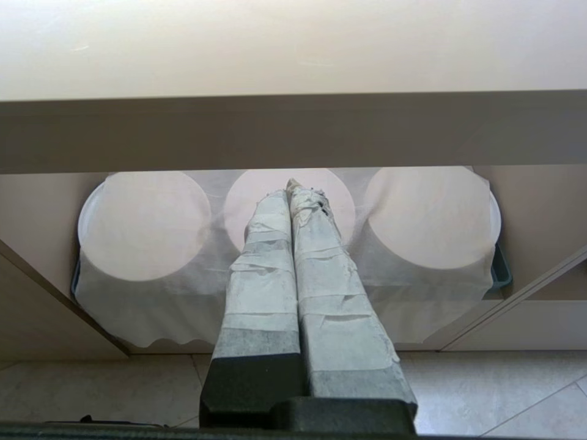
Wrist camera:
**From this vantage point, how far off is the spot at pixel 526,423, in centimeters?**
102.4cm

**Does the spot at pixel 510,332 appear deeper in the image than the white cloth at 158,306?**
yes

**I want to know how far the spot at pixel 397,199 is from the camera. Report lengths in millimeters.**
751mm

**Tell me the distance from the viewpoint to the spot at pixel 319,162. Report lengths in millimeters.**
380mm

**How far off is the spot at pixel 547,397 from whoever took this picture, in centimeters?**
106.9cm

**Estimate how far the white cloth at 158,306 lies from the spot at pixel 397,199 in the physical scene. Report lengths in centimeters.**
48.4cm

